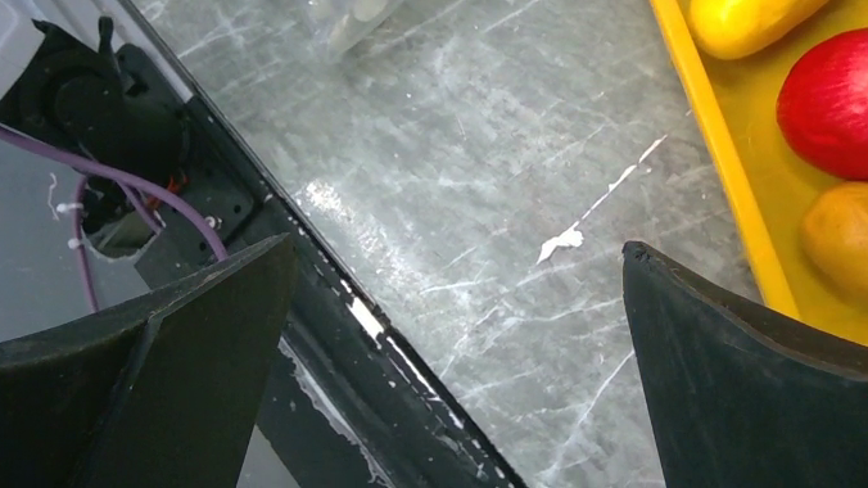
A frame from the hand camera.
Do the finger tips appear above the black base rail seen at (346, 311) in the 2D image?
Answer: yes
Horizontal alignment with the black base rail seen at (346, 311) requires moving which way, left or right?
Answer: left
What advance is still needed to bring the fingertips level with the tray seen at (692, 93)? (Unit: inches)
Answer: 5.6 inches
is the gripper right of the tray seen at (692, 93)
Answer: no
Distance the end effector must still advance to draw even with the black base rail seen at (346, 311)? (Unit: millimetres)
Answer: 100 millimetres
